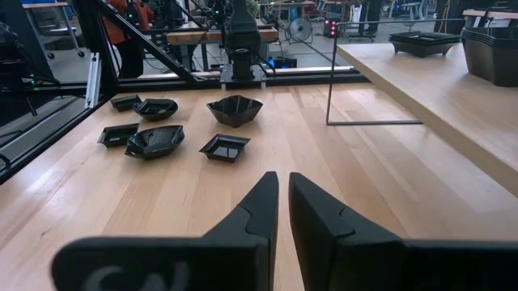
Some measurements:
Query: Is the fingertip distance to the small square black plate at (223, 149) shorter than 800 mm?
Result: yes
